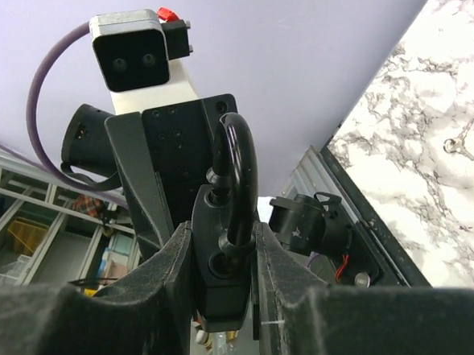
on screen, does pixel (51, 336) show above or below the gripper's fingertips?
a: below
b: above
a
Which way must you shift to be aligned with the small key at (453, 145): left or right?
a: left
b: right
b
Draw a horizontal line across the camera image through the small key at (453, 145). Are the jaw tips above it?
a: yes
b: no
b
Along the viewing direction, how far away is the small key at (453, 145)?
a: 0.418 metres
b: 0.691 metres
a
